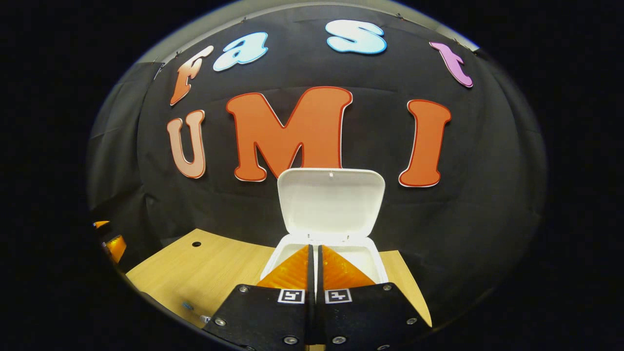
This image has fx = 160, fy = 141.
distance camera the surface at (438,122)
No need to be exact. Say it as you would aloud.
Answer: Thirty centimetres.
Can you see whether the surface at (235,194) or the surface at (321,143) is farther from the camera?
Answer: The surface at (235,194).
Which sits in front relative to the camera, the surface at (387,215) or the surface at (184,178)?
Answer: The surface at (387,215).
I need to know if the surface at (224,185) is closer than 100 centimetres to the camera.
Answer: Yes.
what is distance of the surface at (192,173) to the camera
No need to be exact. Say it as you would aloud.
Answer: Forty-eight centimetres.
